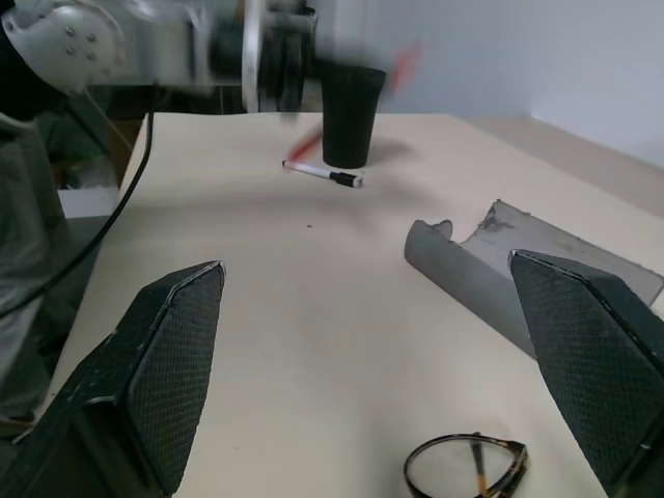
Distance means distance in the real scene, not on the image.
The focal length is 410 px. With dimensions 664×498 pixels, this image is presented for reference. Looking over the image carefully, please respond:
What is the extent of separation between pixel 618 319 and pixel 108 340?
0.269 ft

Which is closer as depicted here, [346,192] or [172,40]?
[172,40]

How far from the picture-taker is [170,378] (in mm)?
68

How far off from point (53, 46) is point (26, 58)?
0.021 meters

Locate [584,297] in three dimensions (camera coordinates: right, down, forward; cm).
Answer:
(4.7, 0.9, 7.3)

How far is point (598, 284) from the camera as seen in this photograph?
72 millimetres

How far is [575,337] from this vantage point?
7.6 cm

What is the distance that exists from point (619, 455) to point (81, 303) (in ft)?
1.008

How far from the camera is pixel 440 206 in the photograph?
44.2 cm

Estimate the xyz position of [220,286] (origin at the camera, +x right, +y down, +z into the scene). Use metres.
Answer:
(-0.025, 0.009, 0.098)

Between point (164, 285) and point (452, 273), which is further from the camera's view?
point (452, 273)

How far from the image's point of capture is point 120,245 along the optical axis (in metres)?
0.339

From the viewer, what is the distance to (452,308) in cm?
29.7

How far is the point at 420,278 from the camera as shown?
32.7 centimetres

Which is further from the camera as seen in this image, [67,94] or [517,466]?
[67,94]

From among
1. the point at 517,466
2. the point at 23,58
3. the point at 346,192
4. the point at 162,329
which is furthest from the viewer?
the point at 346,192

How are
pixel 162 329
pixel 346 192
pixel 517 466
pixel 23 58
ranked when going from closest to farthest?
pixel 162 329 < pixel 517 466 < pixel 23 58 < pixel 346 192

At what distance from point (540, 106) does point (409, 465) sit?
0.855 metres

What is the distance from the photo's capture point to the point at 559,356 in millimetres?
80

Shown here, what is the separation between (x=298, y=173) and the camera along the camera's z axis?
49.9cm

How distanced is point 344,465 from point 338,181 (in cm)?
33.9

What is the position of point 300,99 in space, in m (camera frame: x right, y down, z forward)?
(-0.020, -0.115, 0.317)
